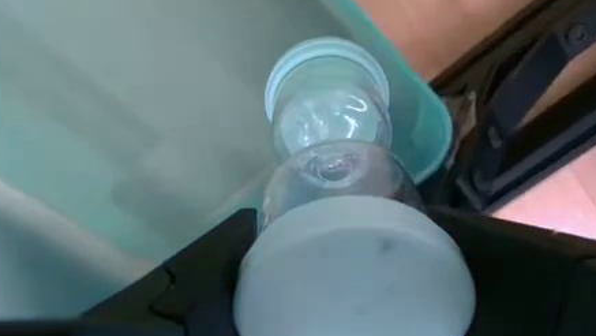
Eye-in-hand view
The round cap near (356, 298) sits 7.9 centimetres from the camera.
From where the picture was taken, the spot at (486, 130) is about 16.9 centimetres away.
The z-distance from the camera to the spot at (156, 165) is 21.7 centimetres.
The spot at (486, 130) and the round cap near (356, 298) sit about 11.5 centimetres from each other.
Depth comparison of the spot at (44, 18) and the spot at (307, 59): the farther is the spot at (44, 18).
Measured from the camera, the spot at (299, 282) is 7.8 centimetres away.
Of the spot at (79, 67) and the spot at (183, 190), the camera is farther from the spot at (183, 190).
